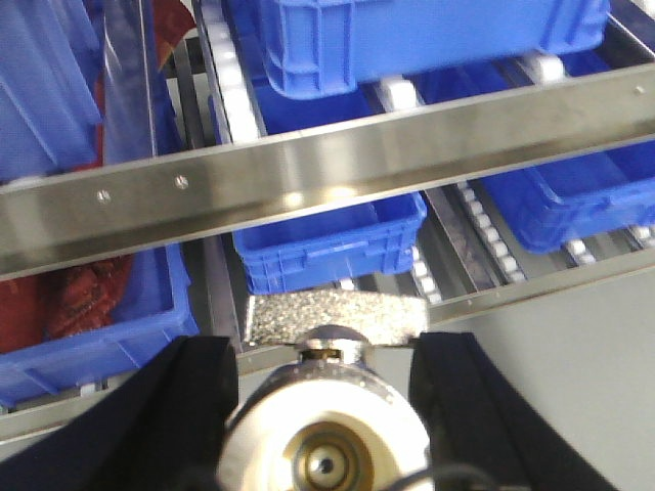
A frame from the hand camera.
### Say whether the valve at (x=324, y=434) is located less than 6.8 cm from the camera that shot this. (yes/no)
No

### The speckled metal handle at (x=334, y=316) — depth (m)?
0.131 m

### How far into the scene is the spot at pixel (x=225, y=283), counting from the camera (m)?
0.993 m

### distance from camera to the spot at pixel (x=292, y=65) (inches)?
18.2 in

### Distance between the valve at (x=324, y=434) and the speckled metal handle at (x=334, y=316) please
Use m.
0.034 m

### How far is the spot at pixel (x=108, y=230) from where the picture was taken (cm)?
42.5 cm

